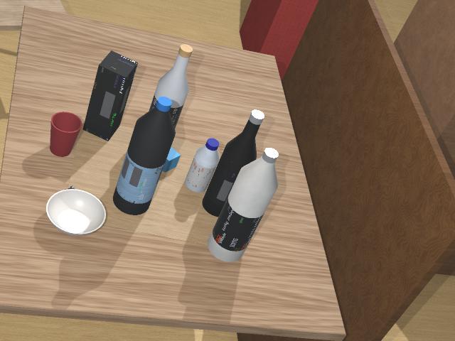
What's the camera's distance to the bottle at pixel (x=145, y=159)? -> Estimated at 1.61 metres.
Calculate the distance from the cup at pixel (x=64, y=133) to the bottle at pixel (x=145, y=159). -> About 0.24 metres apart.
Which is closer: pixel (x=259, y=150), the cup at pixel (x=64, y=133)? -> That's the cup at pixel (x=64, y=133).
